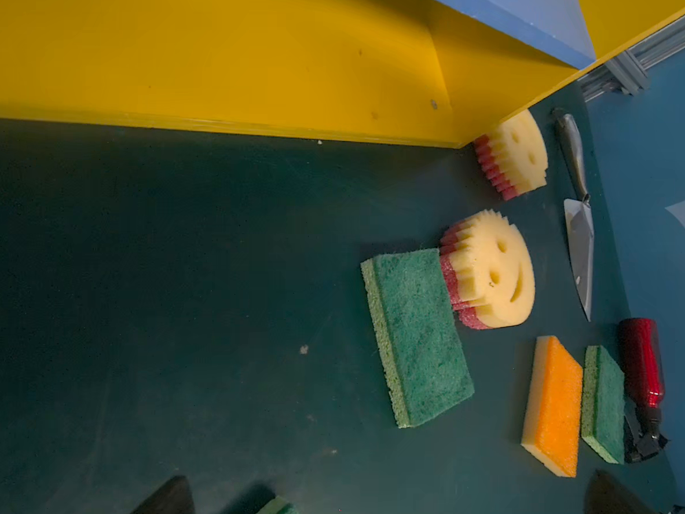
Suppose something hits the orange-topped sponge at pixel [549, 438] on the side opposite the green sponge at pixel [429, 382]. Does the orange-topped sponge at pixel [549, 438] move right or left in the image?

left

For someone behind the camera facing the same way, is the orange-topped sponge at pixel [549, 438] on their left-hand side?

no

